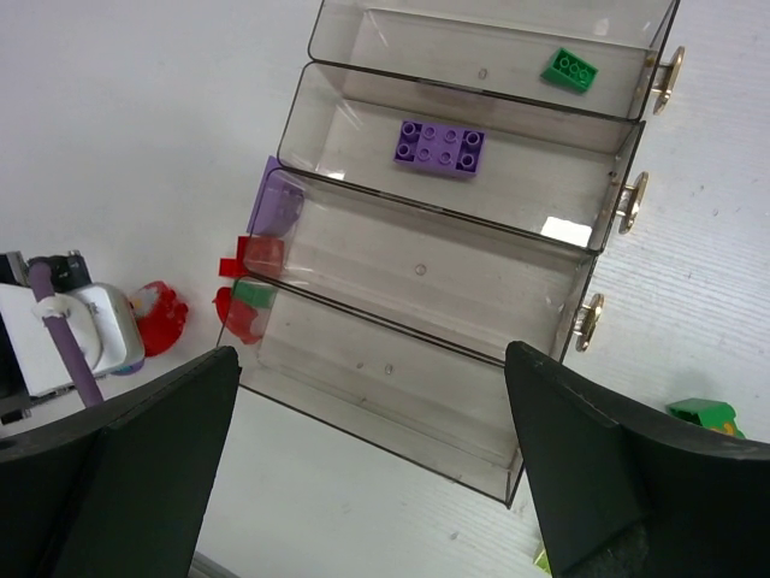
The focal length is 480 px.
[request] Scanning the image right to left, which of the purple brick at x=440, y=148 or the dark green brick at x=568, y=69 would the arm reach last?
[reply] the purple brick
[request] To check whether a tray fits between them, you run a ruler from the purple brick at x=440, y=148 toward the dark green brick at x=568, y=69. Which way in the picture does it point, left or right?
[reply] right
